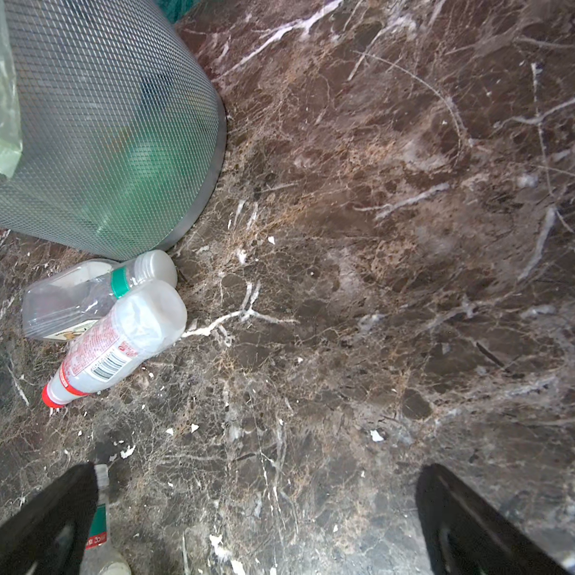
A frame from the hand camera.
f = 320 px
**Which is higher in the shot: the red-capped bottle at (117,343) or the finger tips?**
The red-capped bottle at (117,343).

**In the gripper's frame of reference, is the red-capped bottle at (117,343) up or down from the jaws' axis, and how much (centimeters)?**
Down 6.0 cm.

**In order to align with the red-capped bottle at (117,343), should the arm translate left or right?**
Left.

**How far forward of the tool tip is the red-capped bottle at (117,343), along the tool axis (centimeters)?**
About 15.7 cm.

